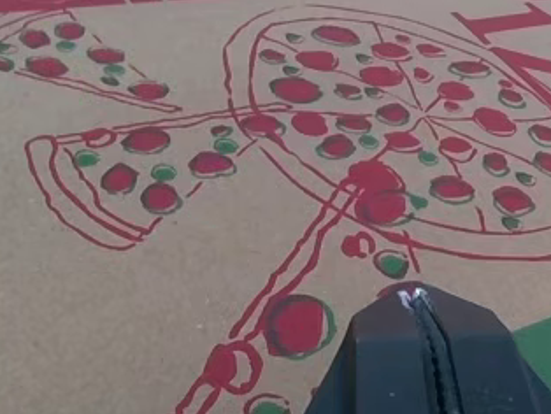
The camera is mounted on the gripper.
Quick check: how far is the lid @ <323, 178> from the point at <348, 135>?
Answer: 0.6 in
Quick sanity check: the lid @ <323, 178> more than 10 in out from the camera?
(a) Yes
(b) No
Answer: (b)
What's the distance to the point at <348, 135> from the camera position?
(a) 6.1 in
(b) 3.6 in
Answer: (a)
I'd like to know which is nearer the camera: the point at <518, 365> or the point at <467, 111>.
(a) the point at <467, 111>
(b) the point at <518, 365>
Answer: (b)
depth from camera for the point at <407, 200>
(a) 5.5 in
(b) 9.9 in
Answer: (a)
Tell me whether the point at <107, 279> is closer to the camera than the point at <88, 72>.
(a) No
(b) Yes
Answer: (b)
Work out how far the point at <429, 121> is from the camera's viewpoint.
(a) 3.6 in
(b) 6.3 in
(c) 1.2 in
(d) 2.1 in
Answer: (b)
